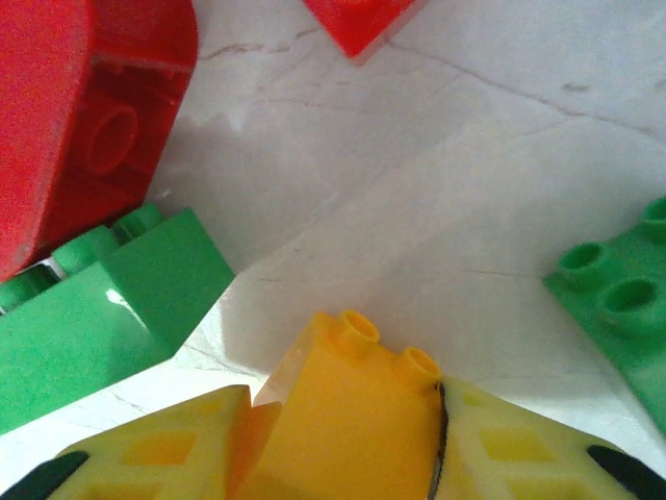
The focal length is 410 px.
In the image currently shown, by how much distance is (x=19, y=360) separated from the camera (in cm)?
6.9

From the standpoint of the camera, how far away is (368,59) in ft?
0.247

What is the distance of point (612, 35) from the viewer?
6.9cm

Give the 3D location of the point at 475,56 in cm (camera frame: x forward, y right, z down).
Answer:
(7.3, 2.6, -3.5)

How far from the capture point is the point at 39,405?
0.236 ft

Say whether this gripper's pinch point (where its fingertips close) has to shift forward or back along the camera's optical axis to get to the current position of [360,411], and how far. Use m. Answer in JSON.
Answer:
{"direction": "back", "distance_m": 0.019}

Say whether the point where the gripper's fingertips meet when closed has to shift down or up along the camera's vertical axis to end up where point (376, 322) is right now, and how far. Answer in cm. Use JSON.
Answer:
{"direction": "up", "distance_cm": 1.9}

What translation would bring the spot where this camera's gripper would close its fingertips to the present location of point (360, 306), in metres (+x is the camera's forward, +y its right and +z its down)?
(0.001, 0.006, -0.022)

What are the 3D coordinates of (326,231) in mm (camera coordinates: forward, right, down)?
(88, 0, -4)

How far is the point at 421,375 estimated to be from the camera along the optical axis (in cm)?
8.2

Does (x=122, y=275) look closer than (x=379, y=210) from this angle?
Yes

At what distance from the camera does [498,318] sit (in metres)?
0.091

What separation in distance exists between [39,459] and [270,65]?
0.448 ft

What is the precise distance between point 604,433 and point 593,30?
0.090 metres

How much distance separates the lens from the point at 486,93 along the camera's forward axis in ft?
0.246

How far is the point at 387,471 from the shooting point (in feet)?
0.229

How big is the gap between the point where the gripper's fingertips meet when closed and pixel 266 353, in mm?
21

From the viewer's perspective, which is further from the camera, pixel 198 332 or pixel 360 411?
pixel 198 332

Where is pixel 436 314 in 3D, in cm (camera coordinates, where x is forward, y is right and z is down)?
(9.2, 2.4, 1.4)

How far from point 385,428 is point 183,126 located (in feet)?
0.233

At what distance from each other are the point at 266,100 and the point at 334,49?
1.6 cm

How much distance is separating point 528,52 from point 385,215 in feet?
0.127

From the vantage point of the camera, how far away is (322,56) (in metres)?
0.076
